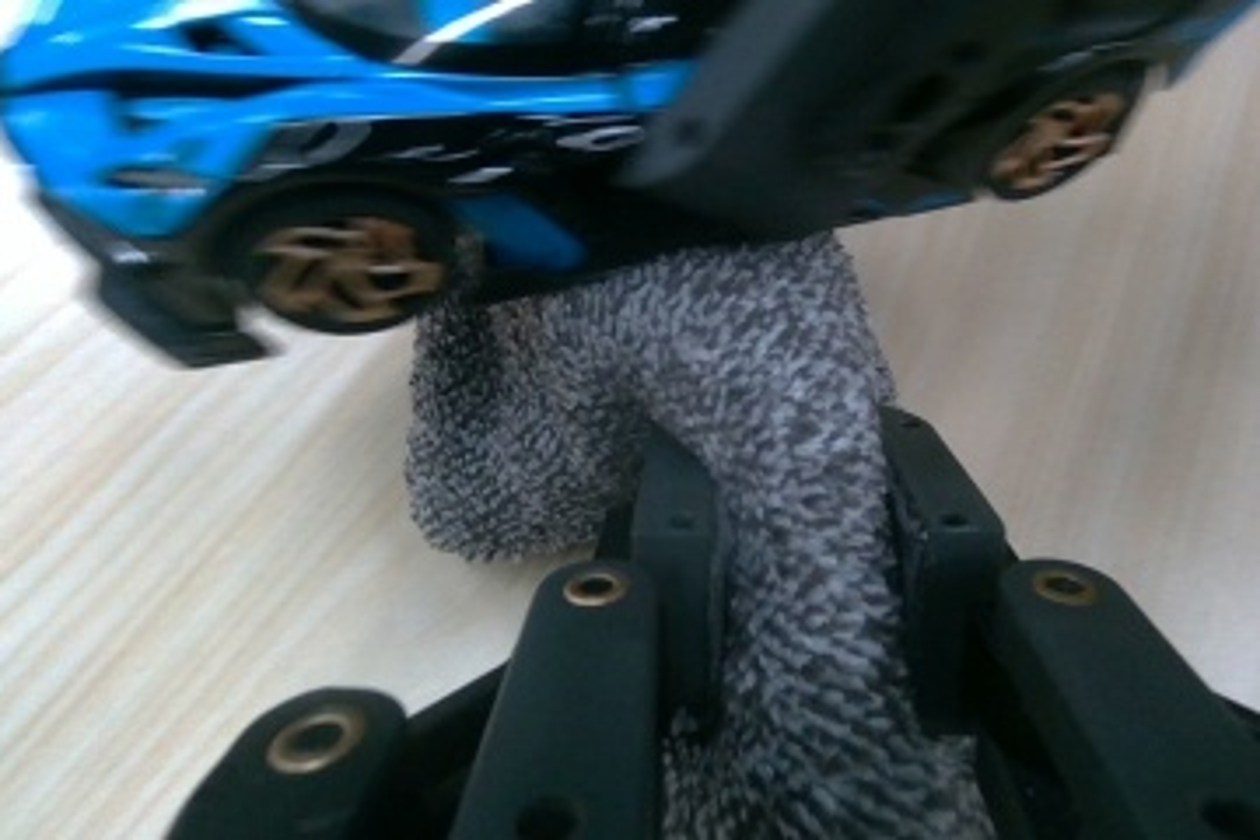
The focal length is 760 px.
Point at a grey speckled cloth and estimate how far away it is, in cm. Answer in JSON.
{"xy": [715, 344], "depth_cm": 8.0}
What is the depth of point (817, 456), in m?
0.08
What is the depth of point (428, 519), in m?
0.12
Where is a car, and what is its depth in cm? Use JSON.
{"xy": [323, 162], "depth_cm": 6.8}
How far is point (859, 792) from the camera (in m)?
0.06
